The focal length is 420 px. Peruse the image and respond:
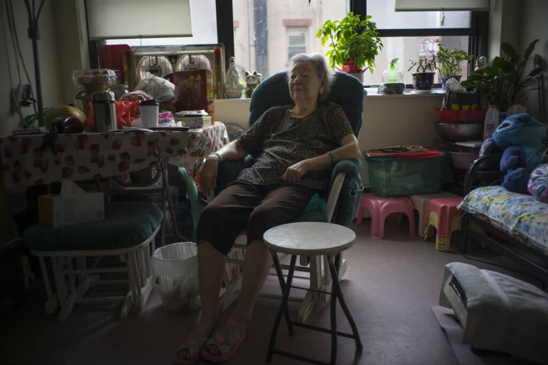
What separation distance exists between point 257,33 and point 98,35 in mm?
1197

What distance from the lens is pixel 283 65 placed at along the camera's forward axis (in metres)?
3.46

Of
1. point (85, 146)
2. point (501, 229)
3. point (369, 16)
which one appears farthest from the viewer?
point (369, 16)

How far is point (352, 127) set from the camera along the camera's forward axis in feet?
7.24

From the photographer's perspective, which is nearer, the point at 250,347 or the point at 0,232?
the point at 250,347

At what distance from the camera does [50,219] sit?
1842 mm

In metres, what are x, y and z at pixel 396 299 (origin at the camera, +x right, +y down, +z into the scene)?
(0.58, 0.56, 2.02)

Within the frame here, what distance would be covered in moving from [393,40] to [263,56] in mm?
1071

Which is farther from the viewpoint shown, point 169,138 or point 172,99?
point 172,99

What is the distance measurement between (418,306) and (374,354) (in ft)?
1.53

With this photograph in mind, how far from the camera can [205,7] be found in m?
3.27

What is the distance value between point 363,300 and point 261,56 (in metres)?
2.18

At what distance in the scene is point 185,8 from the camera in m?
3.14

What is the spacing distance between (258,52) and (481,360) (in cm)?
268

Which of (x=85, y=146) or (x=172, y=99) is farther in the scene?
(x=172, y=99)

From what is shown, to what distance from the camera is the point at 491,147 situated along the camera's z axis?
101 inches

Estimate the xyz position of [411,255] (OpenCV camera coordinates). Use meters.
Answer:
(0.84, 0.44, 2.59)

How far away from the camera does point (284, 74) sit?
7.77 feet

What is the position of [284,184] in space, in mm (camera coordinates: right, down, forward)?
(47, 11, 1927)

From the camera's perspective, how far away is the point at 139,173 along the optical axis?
2.82 m

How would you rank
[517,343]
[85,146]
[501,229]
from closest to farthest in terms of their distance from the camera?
[517,343]
[85,146]
[501,229]

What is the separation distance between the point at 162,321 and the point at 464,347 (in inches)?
49.1

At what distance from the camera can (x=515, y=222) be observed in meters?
2.01
